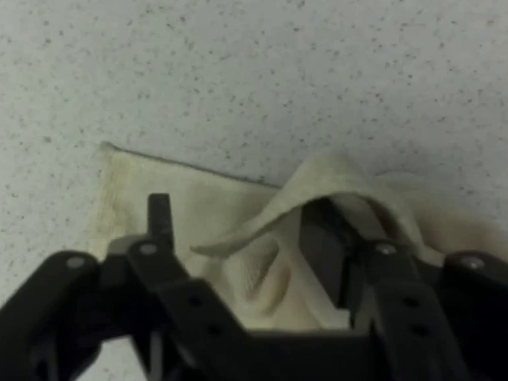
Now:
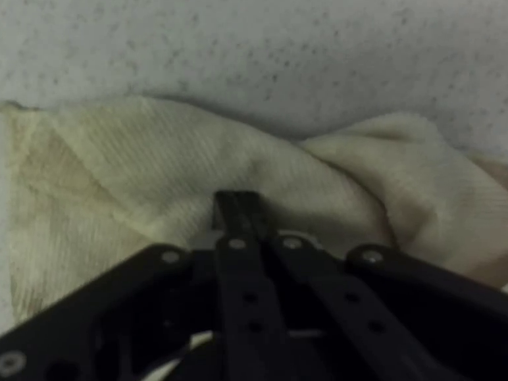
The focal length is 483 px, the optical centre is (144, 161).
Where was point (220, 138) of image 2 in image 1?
hidden
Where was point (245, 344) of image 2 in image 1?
on the gripper
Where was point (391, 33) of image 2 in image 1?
hidden
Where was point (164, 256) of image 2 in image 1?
on the gripper
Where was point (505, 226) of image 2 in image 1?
hidden
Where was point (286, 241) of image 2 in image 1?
on the gripper
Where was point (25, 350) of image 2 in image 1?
on the gripper
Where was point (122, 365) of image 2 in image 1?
on the gripper
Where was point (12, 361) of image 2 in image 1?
on the gripper
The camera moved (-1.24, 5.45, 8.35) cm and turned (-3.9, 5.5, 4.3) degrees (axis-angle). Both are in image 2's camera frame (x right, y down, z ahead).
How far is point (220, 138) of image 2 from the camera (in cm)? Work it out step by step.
Same point in image 1: hidden, so can't triangulate
Depth by eye ≈ 15.8 cm
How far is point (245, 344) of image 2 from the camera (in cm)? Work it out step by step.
Same point in image 1: it moves with the camera, so can't triangulate
Depth by eye ≈ 8.3 cm
